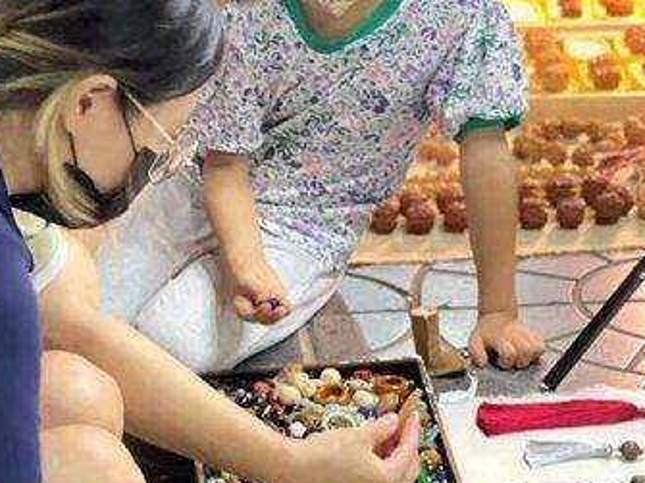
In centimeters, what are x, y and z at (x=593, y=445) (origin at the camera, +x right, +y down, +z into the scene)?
(37, 28, 290)

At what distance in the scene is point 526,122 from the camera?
12.7 feet

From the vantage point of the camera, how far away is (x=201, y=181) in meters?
3.20

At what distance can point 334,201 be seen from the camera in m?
3.22

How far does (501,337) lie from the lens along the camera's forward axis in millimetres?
3138

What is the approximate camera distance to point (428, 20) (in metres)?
3.06

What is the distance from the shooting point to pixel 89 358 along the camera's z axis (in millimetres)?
2369

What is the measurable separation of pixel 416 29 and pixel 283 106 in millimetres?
231

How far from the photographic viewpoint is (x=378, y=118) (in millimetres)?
3136

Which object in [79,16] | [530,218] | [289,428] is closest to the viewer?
[79,16]

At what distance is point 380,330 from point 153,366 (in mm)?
981

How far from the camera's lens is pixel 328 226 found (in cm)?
322

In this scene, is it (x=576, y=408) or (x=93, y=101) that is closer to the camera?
(x=93, y=101)

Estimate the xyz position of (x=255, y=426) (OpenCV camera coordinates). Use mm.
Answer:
(-73, 201, 2339)

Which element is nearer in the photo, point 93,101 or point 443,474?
point 93,101

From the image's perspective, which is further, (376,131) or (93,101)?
(376,131)

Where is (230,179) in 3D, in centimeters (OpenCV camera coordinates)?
(-13, -9, 309)

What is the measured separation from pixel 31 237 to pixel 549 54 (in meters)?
1.81

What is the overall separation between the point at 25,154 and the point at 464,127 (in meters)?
1.32

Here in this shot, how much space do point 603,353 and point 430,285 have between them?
0.34 m

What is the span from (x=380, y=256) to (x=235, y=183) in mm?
472

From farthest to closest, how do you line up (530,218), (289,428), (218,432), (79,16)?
(530,218) > (289,428) > (218,432) > (79,16)

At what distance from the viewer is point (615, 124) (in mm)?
3874
